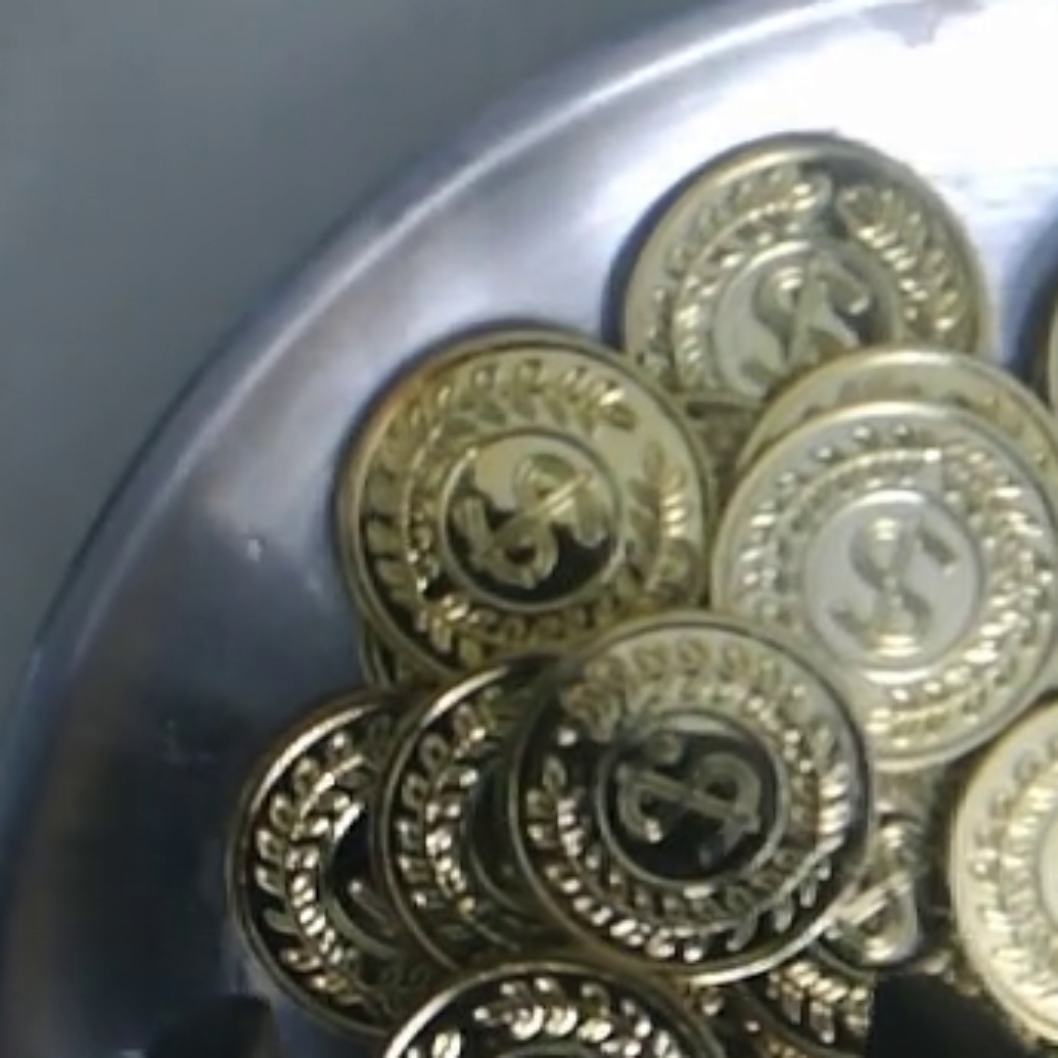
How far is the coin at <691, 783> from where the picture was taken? 5.5 inches
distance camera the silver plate 5.5 inches
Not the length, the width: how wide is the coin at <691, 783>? 1.3 inches
